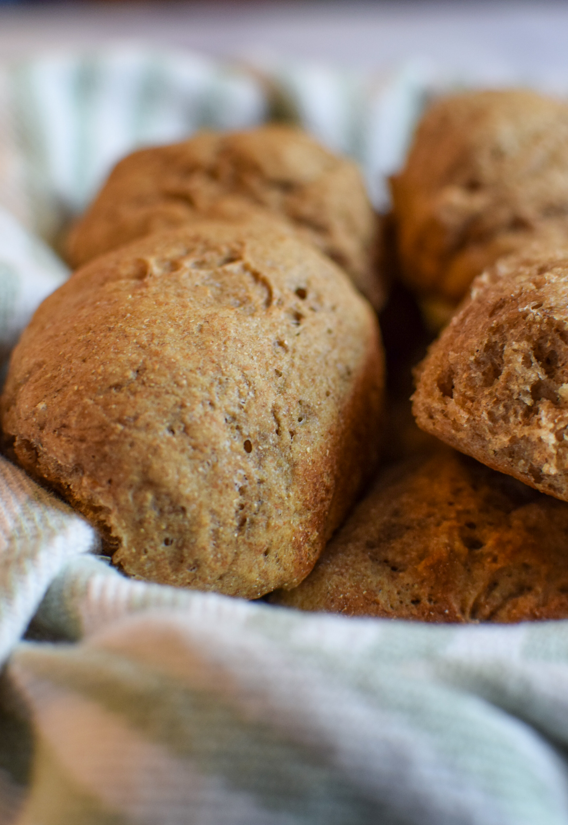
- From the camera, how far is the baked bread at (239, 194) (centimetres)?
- 23.5 centimetres
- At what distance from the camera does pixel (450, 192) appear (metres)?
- 0.234 metres
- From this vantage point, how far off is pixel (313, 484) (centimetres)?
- 18.8 centimetres
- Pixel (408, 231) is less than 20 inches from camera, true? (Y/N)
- Y
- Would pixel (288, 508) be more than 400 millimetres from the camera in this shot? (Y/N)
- N
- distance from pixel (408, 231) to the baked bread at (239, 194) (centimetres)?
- 3.9 centimetres
